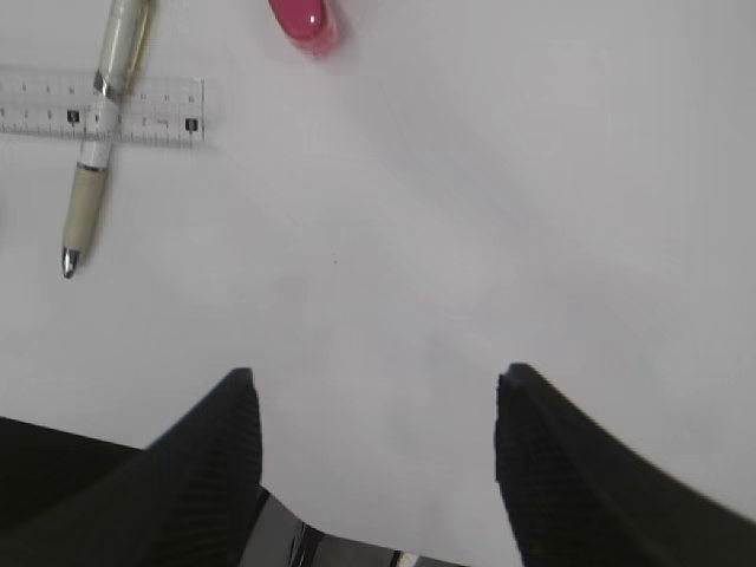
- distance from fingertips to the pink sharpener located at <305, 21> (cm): 14.7
